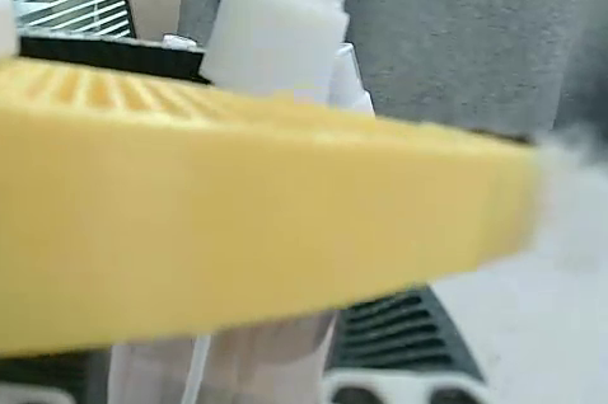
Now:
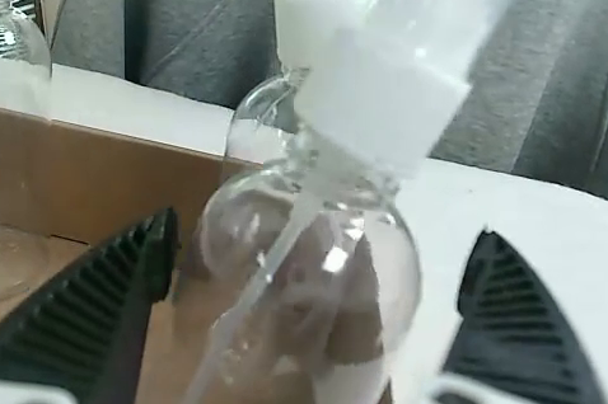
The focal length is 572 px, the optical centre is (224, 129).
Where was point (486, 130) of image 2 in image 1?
[514, 134]
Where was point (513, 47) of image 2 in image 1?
[523, 70]
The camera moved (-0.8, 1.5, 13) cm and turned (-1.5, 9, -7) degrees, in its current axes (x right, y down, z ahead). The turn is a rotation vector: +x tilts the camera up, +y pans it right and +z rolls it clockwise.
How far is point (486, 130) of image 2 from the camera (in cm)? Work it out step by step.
Match in image 1: (514, 134)
Lens distortion: small
With the camera's turn undone = (514, 134) rotated by (1.5, -9, 7) degrees = (407, 147)
Parallax in x = 407 - 486 = -79 px
Pixels from centre = 407 - 224 = 183 px
Depth = (focal length * move right - pixels from centre * move ahead) / parallax = (572 * (-0.8) - 183 * 13) / (-79) = (-457.6 - 2379) / (-79) = -2836.6 / (-79) = 35.9 cm
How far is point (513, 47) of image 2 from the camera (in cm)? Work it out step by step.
Match in image 1: (523, 70)
Lens distortion: small
With the camera's turn undone = (523, 70) rotated by (1.5, -9, 7) degrees = (423, 89)
Parallax in x = 423 - 513 = -90 px
Pixels from centre = 423 - 224 = 199 px
Depth = (focal length * move right - pixels from centre * move ahead) / parallax = (572 * (-0.8) - 199 * 13) / (-90) = (-457.6 - 2587) / (-90) = -3044.6 / (-90) = 33.8 cm
